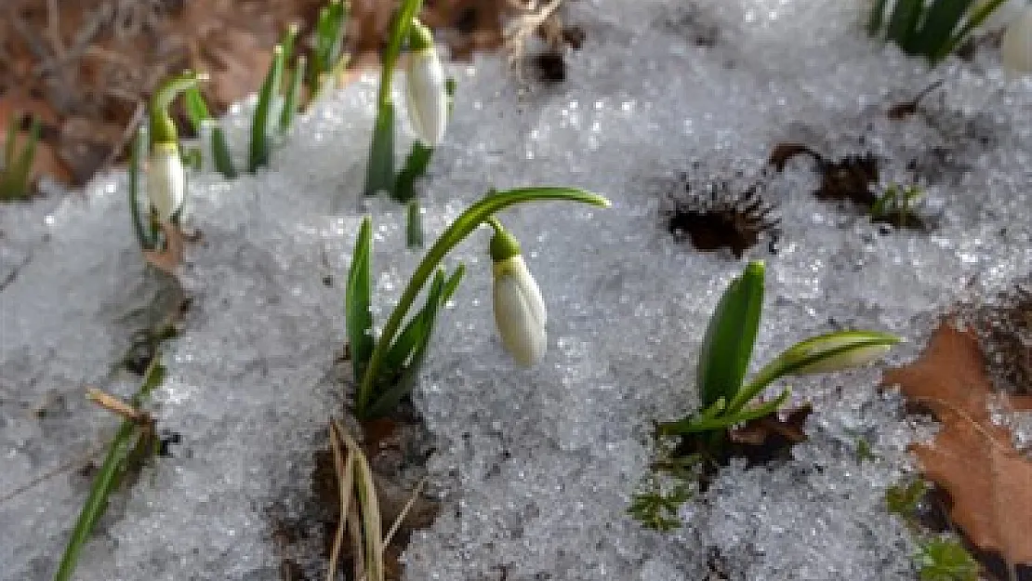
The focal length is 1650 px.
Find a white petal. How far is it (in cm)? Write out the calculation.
Pixel: (519, 311)
Endpoints: (509, 259), (529, 365)
Span in the image = √((529 − 509)² + (365 − 259)²) = 108 px
True span ≈ 2.1 cm
Distance = focal length × true span / span in the image = 1650 × 2.1 / 108 = 32.1 cm
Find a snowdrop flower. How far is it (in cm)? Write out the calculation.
Pixel: (167, 150)
Endpoints: (162, 221), (172, 77)
Span in the image = √((172 − 162)² + (221 − 77)²) = 144 px
True span ≈ 3.1 cm
Distance = focal length × true span / span in the image = 1650 × 3.1 / 144 = 35.5 cm
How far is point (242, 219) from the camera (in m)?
0.39
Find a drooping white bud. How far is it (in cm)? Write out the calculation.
Pixel: (426, 89)
Endpoints: (420, 24), (431, 147)
Span in the image = √((431 − 420)² + (147 − 24)²) = 123 px
True span ≈ 2.6 cm
Distance = focal length × true span / span in the image = 1650 × 2.6 / 123 = 34.9 cm
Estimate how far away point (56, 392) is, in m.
0.38
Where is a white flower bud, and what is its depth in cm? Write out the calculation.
Pixel: (836, 352)
Endpoints: (777, 359), (898, 340)
Span in the image = √((898 − 777)² + (359 − 340)²) = 122 px
True span ≈ 2.3 cm
Distance = focal length × true span / span in the image = 1650 × 2.3 / 122 = 31.1 cm
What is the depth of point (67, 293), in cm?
41.1
